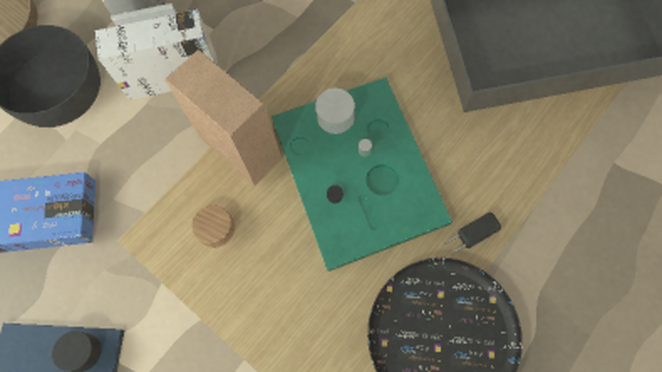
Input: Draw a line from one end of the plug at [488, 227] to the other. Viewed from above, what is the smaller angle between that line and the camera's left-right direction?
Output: around 29 degrees
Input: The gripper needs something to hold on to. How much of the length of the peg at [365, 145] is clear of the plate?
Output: around 0.017 metres
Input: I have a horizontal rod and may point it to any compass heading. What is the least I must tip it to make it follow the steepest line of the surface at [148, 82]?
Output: around 90 degrees
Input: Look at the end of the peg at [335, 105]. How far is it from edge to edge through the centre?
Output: around 0.043 metres
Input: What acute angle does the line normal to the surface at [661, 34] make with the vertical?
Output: around 88 degrees
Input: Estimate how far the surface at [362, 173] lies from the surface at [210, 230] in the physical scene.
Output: around 0.176 metres
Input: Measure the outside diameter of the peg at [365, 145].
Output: around 0.015 metres
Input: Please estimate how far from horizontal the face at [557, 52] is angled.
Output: around 0 degrees
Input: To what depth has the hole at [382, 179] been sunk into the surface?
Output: around 0.008 metres
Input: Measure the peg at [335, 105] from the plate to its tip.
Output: around 0.030 metres
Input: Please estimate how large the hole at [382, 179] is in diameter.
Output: around 0.037 metres
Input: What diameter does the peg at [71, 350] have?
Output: around 0.037 metres
